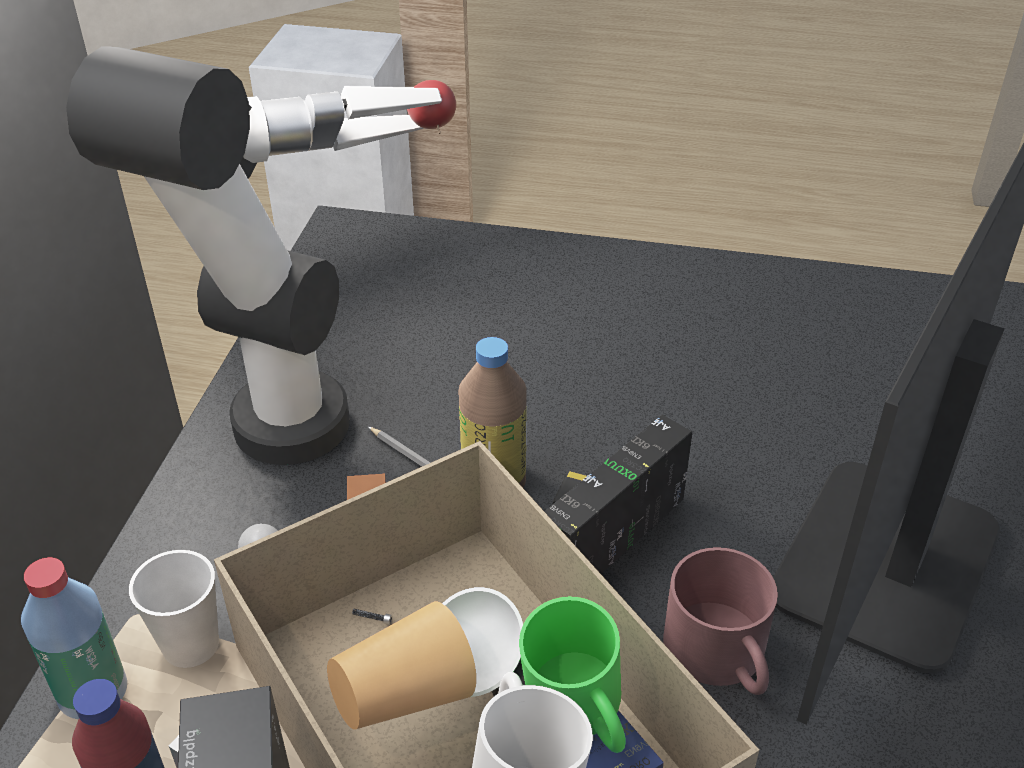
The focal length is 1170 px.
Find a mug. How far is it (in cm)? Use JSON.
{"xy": [724, 603], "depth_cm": 108.0}
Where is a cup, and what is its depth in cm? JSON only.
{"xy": [173, 592], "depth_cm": 104.0}
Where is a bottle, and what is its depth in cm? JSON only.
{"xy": [68, 633], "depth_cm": 92.3}
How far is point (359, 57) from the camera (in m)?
2.36
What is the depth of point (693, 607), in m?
1.08
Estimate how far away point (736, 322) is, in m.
1.41
